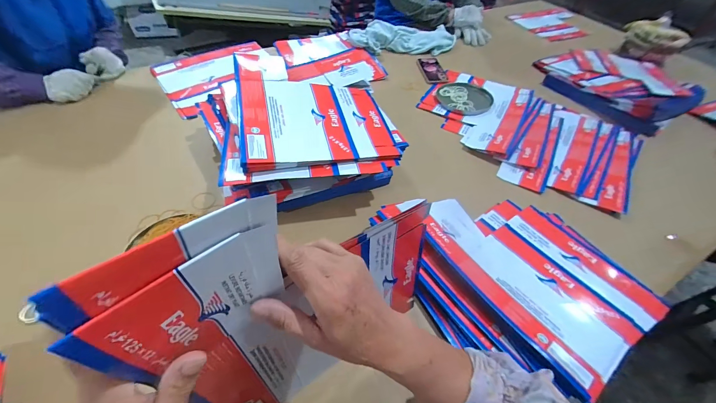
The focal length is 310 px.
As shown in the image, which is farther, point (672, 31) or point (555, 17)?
point (555, 17)

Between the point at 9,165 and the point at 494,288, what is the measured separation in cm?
99.5

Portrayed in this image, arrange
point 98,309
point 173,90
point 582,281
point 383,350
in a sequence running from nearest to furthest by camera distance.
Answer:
point 98,309, point 383,350, point 582,281, point 173,90

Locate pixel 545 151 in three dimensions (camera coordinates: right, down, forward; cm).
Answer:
(46.8, -12.4, 76.4)

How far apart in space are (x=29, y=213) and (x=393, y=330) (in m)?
0.84

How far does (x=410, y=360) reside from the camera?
0.26 meters

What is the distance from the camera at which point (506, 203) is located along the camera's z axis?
2.176 ft

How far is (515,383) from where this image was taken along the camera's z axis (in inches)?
11.87

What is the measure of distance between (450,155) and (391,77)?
391 millimetres

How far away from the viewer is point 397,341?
0.853 ft

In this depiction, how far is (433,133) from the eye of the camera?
0.83 metres

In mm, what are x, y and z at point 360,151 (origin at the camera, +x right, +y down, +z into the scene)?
(4, -94, 574)

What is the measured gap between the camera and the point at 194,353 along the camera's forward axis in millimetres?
194

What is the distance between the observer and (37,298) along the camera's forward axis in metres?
0.12

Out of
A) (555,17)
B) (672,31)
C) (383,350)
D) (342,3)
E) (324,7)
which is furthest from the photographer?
(342,3)

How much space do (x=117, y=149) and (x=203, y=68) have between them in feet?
1.17

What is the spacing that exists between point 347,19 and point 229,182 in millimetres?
2269

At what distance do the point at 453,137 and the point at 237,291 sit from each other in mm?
724

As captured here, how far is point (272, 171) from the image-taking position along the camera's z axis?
0.53 m

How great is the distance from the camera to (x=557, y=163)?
0.74 m

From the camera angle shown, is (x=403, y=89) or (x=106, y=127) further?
(x=403, y=89)

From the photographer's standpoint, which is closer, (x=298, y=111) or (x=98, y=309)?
(x=98, y=309)

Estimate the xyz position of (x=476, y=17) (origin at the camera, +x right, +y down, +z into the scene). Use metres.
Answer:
(0.463, -0.719, 1.192)
